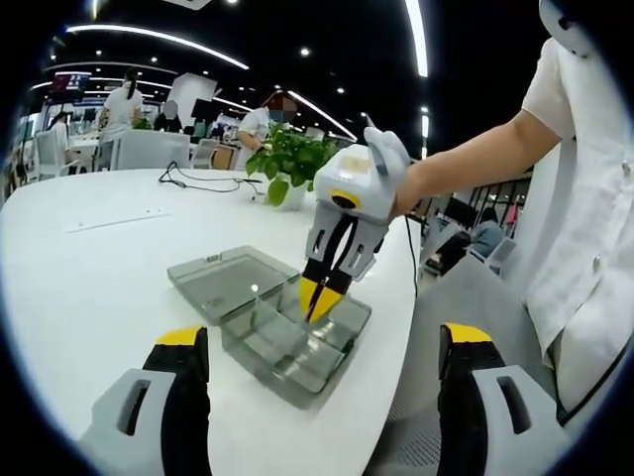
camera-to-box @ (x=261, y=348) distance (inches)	8.1
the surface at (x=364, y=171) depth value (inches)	6.3
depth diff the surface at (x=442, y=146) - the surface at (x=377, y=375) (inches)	163.5
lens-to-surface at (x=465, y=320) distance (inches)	9.6
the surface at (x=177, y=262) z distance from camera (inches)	11.0
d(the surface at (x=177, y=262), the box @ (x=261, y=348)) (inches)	7.9
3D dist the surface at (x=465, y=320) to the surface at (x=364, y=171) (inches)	10.7
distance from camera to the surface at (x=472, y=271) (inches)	12.8
